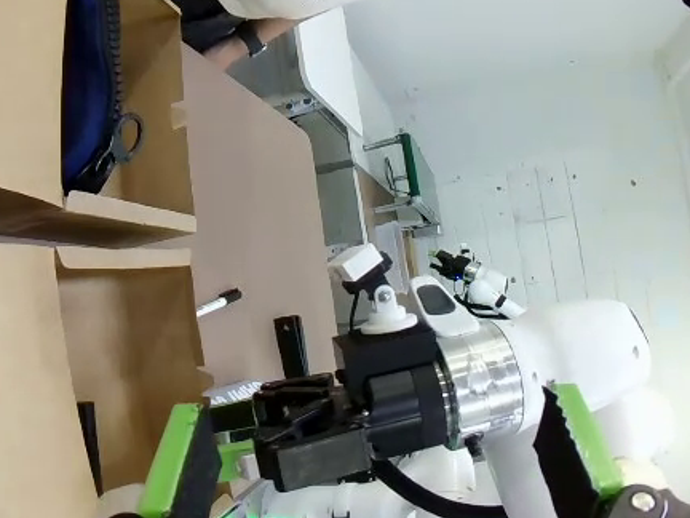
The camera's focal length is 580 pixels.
camera to point (521, 39) longer than camera to point (262, 261)?
Answer:
yes
I want to know how far point (376, 443) is from the camera. Tell me briefly.
Answer:
I'd estimate 36.7 centimetres.
How much more depth does point (638, 298) have than point (111, 147)? Tell me briefly.
Answer:
261.7 centimetres, approximately.
How far does the camera sit from point (483, 15)? Tell me briefly.
Answer:
I'd say 273.9 centimetres.
Tell me the distance between the camera and point (289, 454). Tell me briefly.
Answer:
32.2 centimetres.
Straight-line distance, point (521, 39) to point (638, 298)? Tell me briefly.
Answer:
Approximately 160.7 centimetres.
